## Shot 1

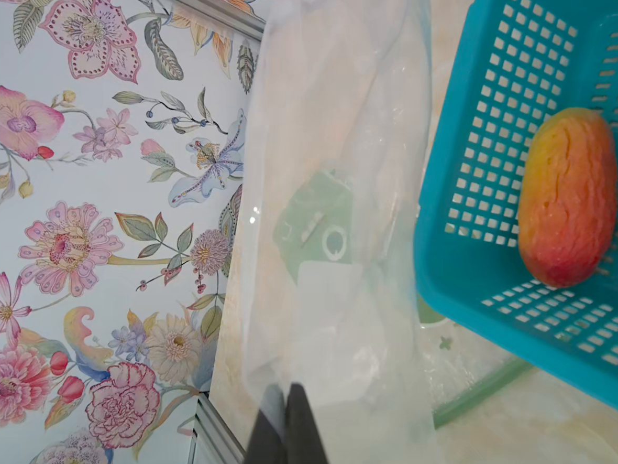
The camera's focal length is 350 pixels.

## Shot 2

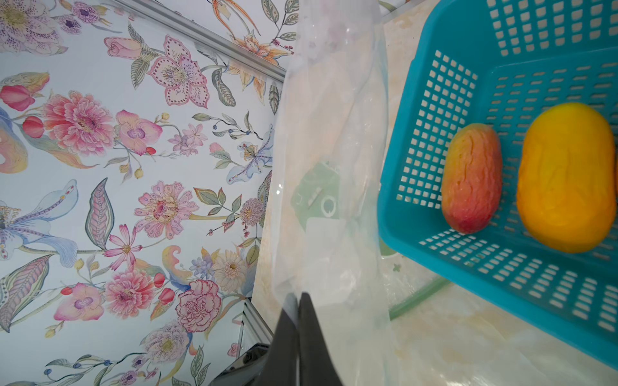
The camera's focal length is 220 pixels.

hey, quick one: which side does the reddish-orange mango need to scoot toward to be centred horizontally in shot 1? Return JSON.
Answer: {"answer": "left"}
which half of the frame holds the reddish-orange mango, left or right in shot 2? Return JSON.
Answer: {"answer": "right"}
